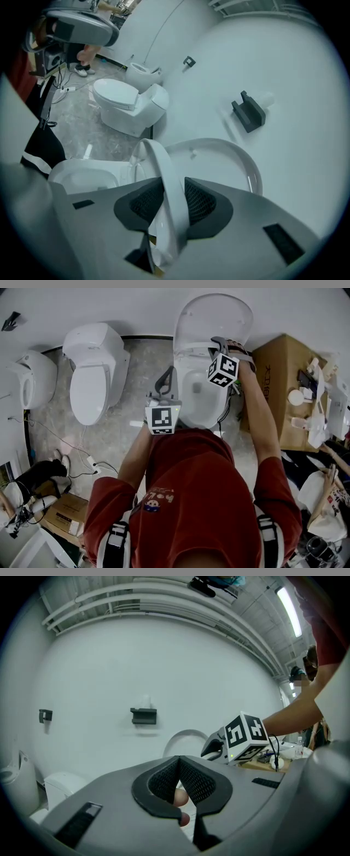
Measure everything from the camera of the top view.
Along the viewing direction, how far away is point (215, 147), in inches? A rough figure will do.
It's 10 in away.

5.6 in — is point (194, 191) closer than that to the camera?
Yep

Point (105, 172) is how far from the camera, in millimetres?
Somewhere near 339 mm.

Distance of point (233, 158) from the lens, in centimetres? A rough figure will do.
It's roughly 21 cm from the lens.

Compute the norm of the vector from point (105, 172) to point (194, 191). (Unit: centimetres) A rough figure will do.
Around 48 cm, point to point.

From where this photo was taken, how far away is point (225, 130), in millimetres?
That's 412 mm.

